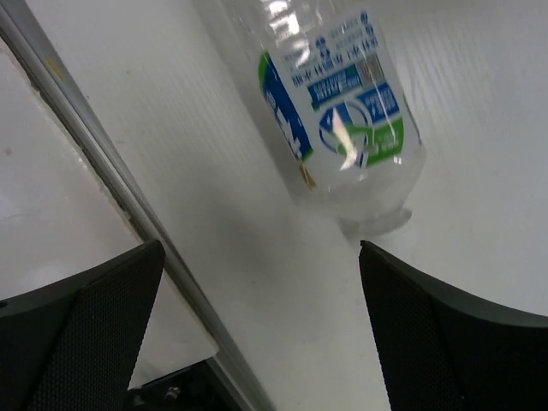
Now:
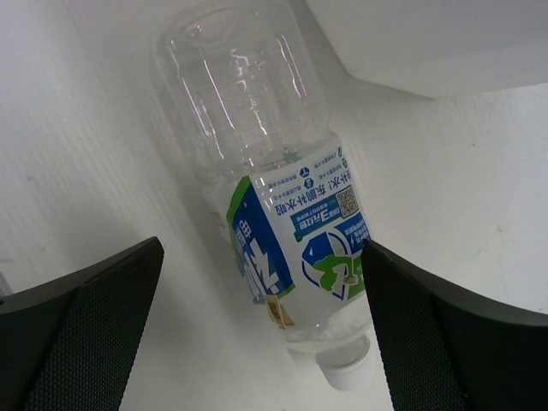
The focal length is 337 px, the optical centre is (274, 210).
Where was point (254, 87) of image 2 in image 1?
out of view
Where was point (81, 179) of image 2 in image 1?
[166, 69]
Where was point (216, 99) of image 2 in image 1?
out of view
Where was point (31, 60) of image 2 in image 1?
out of view
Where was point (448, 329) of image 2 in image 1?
on the gripper
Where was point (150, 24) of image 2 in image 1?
out of view
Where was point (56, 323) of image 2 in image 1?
on the gripper
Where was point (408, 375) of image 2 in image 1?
on the gripper
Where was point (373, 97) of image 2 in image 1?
out of view
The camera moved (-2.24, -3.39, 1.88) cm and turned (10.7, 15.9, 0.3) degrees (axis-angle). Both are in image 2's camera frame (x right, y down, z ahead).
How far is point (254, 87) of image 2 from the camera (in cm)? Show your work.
Match in image 1: out of view, so can't triangulate
Estimated depth ≈ 19.1 cm
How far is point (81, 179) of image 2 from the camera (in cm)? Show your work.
Match in image 1: (166, 69)
Lens distortion: small
Corrected for the turn = (166, 69) rotated by (-10.7, -15.9, -0.3) degrees = (60, 126)
Parallax in y = 126 - 179 = -53 px
Pixels from centre = 126 - 210 = -84 px
Depth = (focal length * move down - pixels from centre * move ahead) / parallax = (337 * (-3.39) - (-84) * 1.88) / (-53) = (-1142.43 - (-157.92)) / (-53) = -984.51 / (-53) = 18.6 cm
